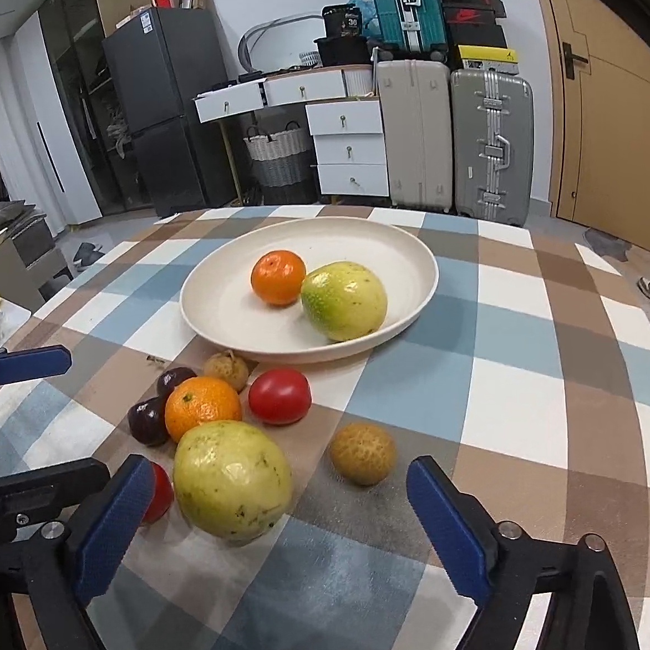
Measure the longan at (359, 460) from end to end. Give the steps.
Physical size ≈ 3.0 cm
Edges: (349, 481), (377, 424)
Size in pixels = √((377 − 349)² + (481 − 424)²) = 64 px
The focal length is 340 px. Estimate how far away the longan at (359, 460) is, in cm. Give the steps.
Distance = focal length × physical size / size in pixels = 340 × 3.0 / 64 = 15.9 cm
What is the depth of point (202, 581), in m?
0.141
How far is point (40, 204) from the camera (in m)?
2.866
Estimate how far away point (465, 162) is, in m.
1.282
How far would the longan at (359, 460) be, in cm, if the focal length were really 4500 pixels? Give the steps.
Distance = focal length × physical size / size in pixels = 4500 × 3.0 / 64 = 210.9 cm
